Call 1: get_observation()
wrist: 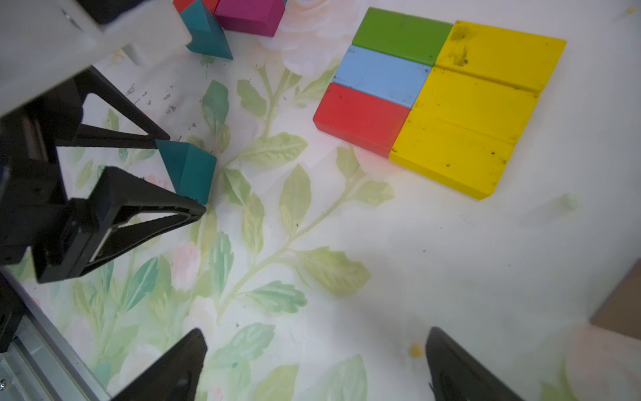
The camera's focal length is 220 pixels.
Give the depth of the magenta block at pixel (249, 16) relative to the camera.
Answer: 19.9 centimetres
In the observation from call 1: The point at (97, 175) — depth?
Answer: 25.3 centimetres
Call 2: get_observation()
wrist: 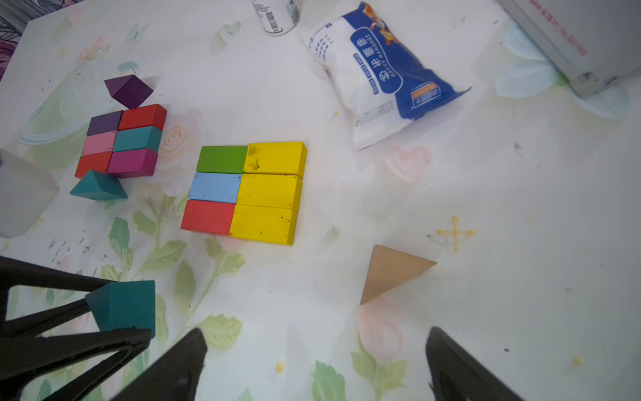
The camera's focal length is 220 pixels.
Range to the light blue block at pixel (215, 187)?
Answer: 23.4 centimetres
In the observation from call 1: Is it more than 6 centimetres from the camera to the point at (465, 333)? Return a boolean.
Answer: True
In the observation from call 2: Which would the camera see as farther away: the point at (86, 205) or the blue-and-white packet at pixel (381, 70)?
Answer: The point at (86, 205)
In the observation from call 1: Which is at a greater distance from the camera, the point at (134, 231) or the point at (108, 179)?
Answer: The point at (134, 231)
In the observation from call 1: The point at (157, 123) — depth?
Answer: 23.5 centimetres
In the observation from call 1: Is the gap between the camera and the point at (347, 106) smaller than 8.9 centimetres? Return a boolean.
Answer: False
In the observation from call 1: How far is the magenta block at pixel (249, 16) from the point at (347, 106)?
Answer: 12.9 centimetres
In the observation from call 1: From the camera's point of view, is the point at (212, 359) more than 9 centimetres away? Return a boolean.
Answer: True
